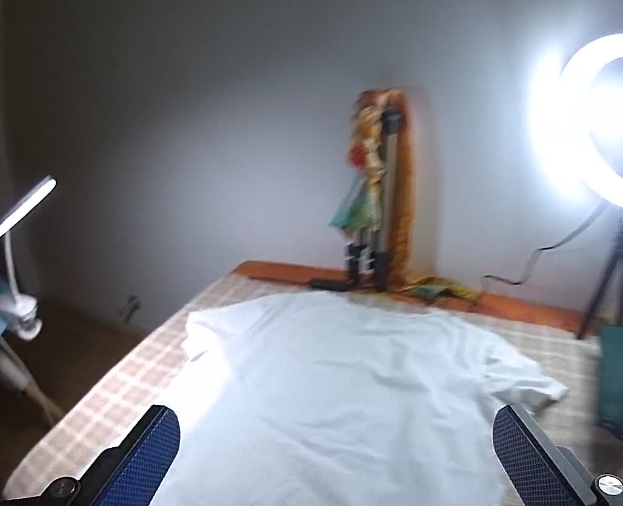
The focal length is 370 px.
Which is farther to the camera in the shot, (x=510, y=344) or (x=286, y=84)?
(x=286, y=84)

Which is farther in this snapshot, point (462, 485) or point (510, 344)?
point (510, 344)

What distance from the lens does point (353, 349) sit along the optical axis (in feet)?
1.556

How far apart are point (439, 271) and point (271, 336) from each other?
1.014 ft

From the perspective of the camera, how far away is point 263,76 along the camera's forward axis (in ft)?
2.011

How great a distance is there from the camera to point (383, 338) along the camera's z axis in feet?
1.614

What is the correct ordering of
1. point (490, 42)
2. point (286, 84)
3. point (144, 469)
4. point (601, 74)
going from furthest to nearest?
1. point (286, 84)
2. point (490, 42)
3. point (601, 74)
4. point (144, 469)

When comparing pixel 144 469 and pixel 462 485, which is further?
pixel 462 485

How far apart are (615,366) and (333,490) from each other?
14.62 inches

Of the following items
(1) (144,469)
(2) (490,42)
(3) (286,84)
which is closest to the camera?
(1) (144,469)

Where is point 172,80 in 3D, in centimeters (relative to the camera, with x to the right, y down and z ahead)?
(-29.9, -37.5, 69.4)

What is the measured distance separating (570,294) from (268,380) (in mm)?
511

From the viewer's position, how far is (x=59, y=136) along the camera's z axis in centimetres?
93.1

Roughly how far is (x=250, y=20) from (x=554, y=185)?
0.590 meters

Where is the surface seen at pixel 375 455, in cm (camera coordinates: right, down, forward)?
(6.0, 19.4, 31.3)

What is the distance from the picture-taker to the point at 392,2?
477 mm

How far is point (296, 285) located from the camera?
0.663 meters

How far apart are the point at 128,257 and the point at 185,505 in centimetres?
83.8

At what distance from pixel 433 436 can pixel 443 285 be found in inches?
12.73

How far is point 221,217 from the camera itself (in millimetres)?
768

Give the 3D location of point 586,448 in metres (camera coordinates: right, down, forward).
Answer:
(0.302, 0.206, 0.278)

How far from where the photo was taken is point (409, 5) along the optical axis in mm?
468

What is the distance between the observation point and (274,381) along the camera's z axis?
1.392 feet
